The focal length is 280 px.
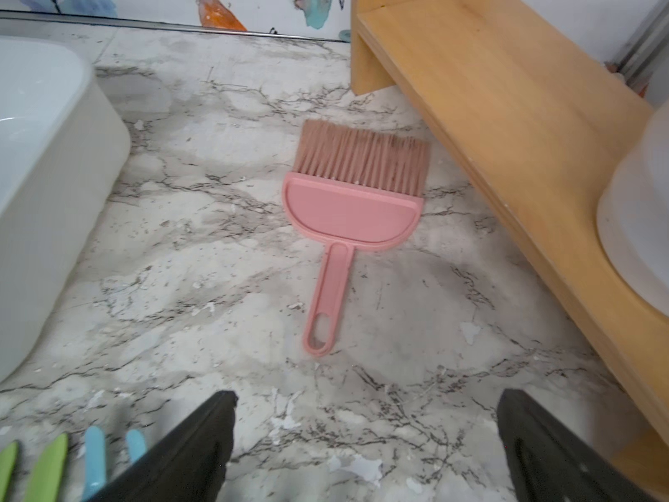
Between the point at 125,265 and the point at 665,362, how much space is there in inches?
12.94

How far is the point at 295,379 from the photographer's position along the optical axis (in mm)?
189

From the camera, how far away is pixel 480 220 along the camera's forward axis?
0.764 ft

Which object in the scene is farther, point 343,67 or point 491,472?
point 343,67

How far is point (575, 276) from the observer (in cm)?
13.2

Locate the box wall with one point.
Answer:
(23, 173)

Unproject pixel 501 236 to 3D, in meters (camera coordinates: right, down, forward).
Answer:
(0.142, -0.012, 0.226)

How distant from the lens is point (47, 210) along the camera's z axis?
7.82 inches

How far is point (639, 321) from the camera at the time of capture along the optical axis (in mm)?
121

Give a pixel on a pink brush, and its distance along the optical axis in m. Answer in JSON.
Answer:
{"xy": [353, 208], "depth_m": 0.235}

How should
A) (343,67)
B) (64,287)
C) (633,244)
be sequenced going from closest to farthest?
(633,244)
(64,287)
(343,67)

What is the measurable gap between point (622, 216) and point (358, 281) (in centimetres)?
15.5

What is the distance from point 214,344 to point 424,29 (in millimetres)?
276

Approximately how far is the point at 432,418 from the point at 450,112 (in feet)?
0.617

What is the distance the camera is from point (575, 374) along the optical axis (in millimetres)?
181

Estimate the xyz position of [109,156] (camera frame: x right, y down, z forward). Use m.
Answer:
(-0.180, -0.071, 0.245)

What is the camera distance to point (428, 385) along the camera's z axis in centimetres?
18.3

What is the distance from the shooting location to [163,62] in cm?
32.7
